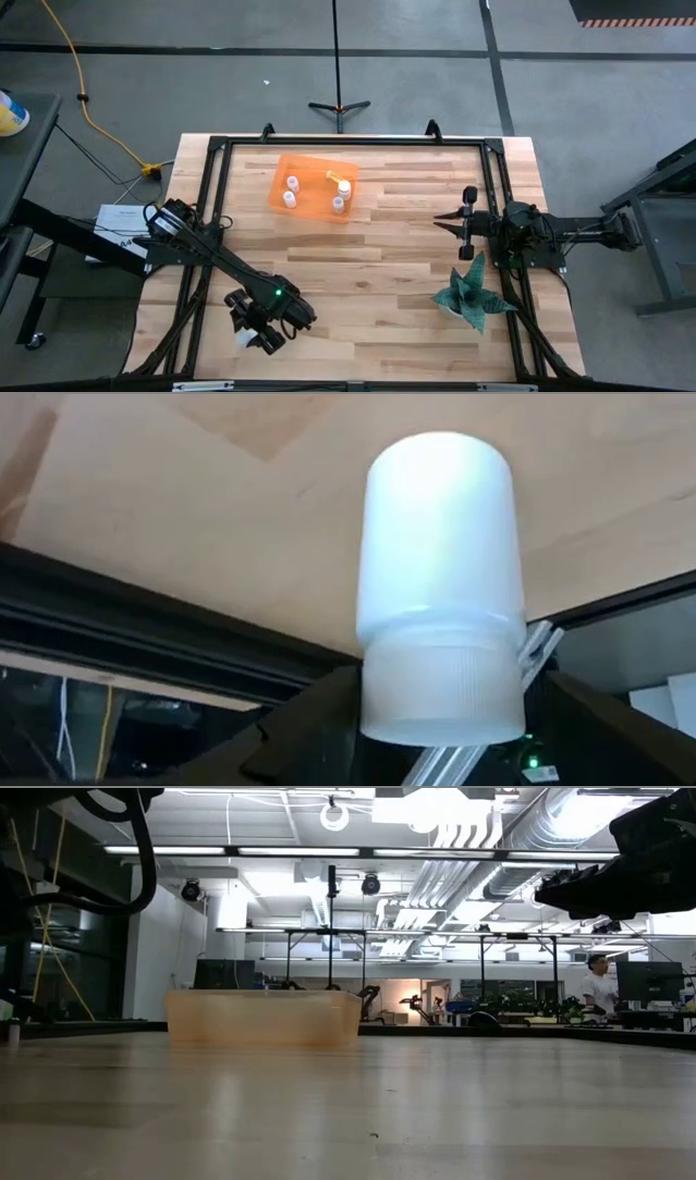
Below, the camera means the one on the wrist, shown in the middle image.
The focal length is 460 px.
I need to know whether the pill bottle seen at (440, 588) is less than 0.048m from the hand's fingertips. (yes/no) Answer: yes
